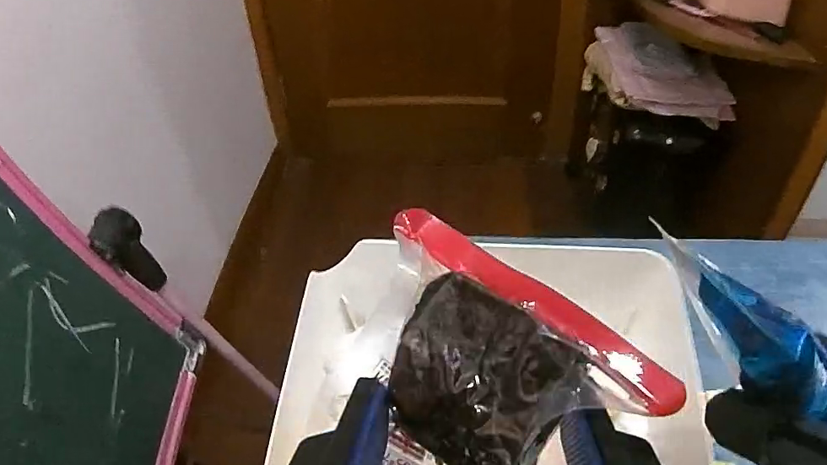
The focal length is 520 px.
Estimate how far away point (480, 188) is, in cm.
152.5
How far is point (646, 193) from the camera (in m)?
1.170
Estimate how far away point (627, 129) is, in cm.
108.1
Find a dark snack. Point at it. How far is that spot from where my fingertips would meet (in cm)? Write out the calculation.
Where the fingertips would meet: pixel (465, 398), depth: about 13.1 cm
Dark snack: pixel (481, 381), depth: about 10.5 cm
Ahead = object depth - fingertip depth = 10.5 - 13.1 = -2.6 cm
Right of the fingertips: about 0.3 cm
Down from the fingertips: about -1.0 cm
Distance = sqrt(ahead^2 + right^2 + down^2) = sqrt((-2.6)^2 + 0.3^2 + (-1.0)^2) = 2.8 cm
